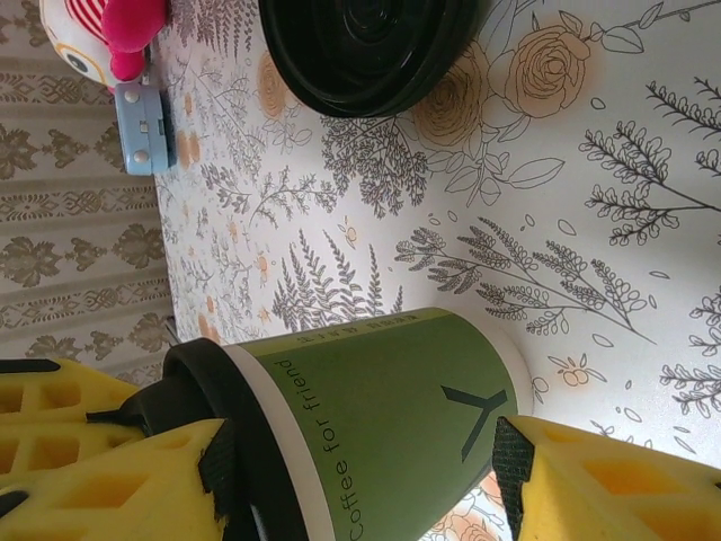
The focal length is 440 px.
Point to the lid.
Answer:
(227, 383)

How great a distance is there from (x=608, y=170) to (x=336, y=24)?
0.388 ft

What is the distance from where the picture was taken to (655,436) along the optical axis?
0.129 meters

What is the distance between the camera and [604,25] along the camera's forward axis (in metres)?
0.119

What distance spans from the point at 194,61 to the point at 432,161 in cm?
29.5

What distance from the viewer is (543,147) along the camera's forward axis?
0.140 metres

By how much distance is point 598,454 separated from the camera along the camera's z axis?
71 mm

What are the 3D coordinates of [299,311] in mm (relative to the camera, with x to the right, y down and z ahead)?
(-45, 29, 305)

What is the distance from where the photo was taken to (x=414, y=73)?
5.53 inches

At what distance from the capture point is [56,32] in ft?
1.410

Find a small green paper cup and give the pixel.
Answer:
(394, 427)

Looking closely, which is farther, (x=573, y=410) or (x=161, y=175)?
(x=161, y=175)

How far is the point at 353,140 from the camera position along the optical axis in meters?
0.219

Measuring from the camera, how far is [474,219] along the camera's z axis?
16.8cm

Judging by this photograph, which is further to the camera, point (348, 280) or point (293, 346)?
point (348, 280)

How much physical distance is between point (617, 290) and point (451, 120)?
0.279ft

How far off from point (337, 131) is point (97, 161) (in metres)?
0.505

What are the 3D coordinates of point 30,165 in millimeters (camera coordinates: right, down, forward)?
(-418, -132, 546)
